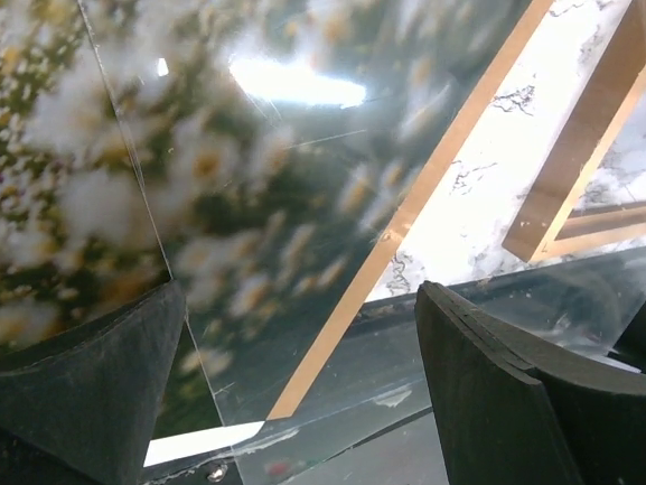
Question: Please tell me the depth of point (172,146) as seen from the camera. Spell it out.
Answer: Five inches.

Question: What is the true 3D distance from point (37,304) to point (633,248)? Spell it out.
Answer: Nineteen inches.

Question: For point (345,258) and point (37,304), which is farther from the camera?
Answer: Point (345,258).

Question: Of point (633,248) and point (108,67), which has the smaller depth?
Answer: Point (108,67).

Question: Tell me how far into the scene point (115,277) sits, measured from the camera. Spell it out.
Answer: Five inches.

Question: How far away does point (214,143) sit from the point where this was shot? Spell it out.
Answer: Five inches.

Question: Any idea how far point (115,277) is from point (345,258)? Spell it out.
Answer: Four inches.

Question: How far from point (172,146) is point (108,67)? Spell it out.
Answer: One inch.

